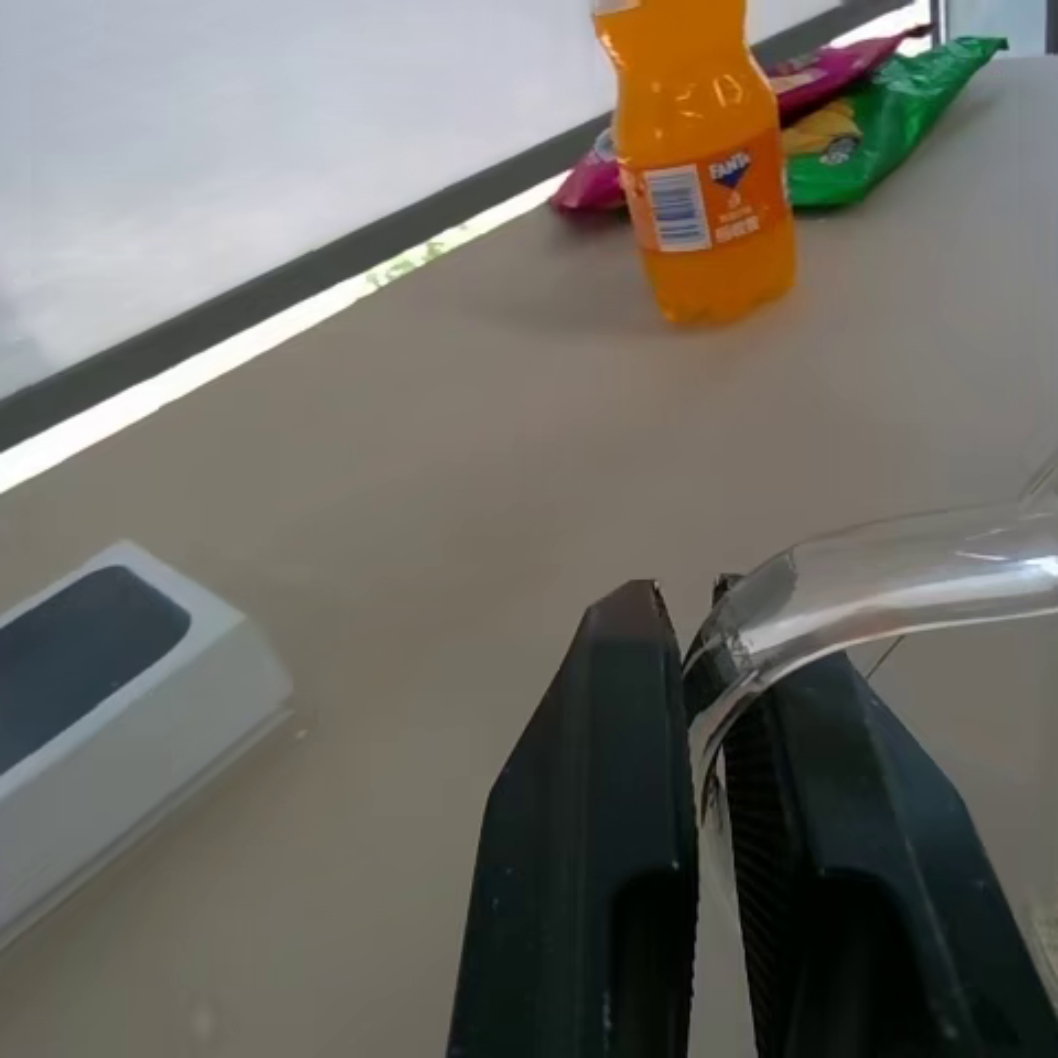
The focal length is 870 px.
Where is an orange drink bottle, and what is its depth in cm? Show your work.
Pixel: (702, 166)
Endpoints: (620, 169), (781, 142)
Apparent span = sqrt((781 - 620)^2 + (169 - 142)^2) = 163 px
True span: about 6.5 cm
Distance from the camera = focal length * true span / apparent span = 870 * 6.5 / 163 = 34.7 cm
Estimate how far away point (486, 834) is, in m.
0.065
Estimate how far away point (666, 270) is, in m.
0.374
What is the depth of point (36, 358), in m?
0.568
